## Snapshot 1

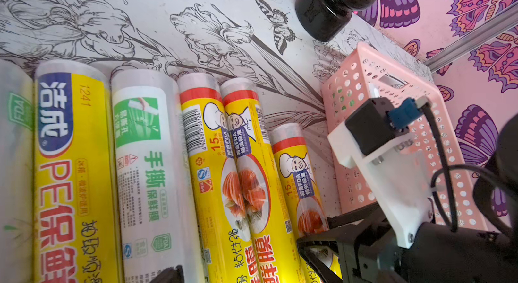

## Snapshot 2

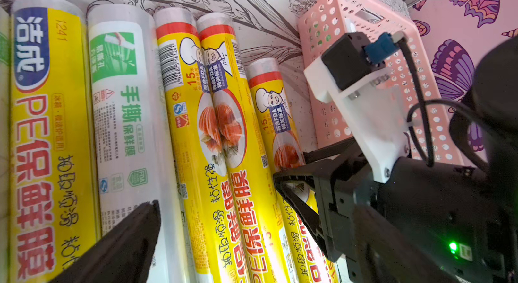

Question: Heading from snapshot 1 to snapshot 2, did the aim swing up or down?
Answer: down

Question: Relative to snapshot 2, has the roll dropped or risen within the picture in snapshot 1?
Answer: dropped

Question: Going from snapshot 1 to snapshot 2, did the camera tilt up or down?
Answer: down

